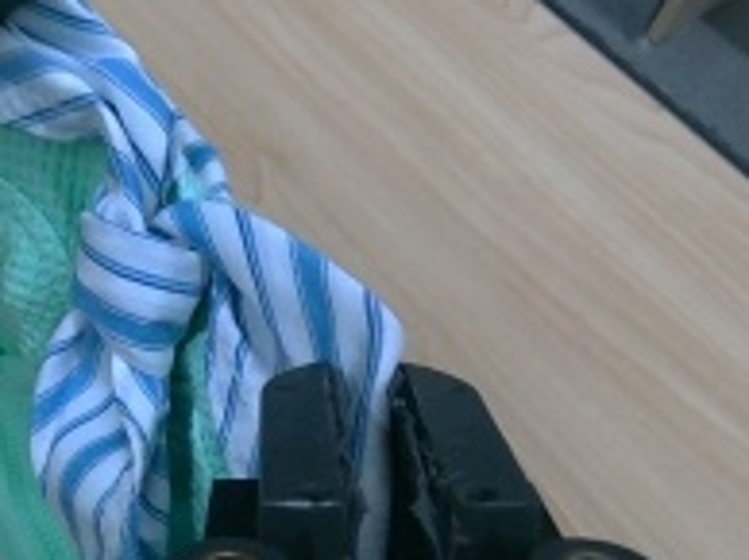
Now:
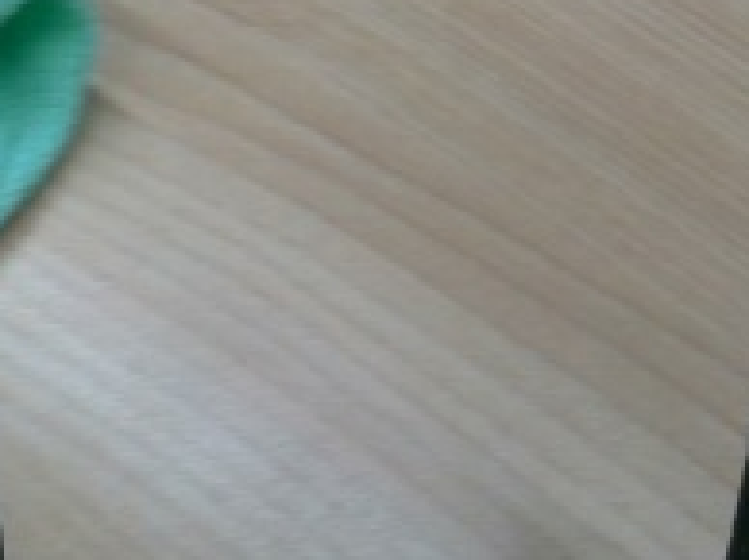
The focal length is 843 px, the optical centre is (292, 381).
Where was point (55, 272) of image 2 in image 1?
out of view
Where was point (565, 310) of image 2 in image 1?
out of view
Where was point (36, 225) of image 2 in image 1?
out of view
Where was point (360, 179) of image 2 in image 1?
out of view
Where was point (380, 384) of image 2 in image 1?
out of view
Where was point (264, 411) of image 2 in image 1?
out of view
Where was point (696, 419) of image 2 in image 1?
out of view
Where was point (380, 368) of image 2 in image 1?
out of view
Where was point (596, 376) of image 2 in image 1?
out of view
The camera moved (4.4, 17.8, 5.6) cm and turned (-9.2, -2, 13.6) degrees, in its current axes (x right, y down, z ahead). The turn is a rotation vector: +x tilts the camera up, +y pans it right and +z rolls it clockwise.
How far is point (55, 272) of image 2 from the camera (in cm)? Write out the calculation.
Match in image 1: out of view, so can't triangulate
Depth ≈ 14.2 cm
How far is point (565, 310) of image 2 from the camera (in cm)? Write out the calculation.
Match in image 1: out of view, so can't triangulate
Depth ≈ 14.2 cm
